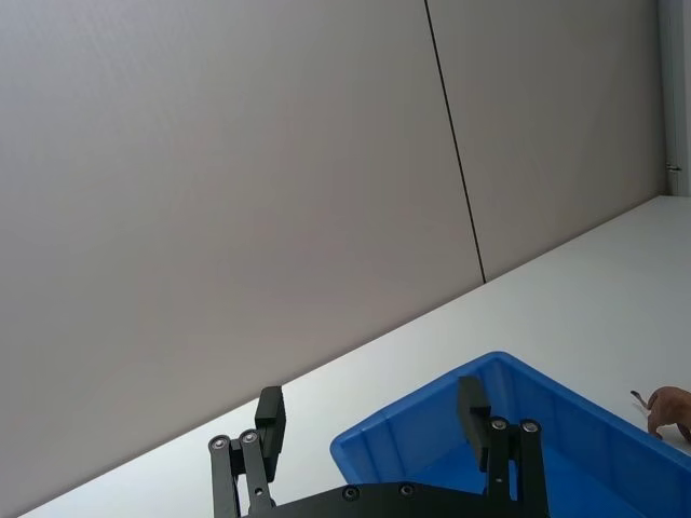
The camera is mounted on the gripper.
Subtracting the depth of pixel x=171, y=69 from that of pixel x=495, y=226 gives 210 mm.
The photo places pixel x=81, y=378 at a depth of 468 mm.
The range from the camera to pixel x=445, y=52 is 578 mm.
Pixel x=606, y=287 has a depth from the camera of 559 mm.
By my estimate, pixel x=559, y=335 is 495 mm from the camera.
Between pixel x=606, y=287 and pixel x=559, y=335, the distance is 125 mm.
